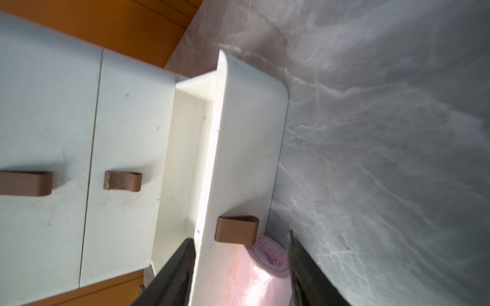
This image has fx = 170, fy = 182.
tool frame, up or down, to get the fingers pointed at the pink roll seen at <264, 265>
down

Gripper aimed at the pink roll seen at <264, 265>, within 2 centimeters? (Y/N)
N

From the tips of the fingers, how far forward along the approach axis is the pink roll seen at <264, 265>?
21 millimeters

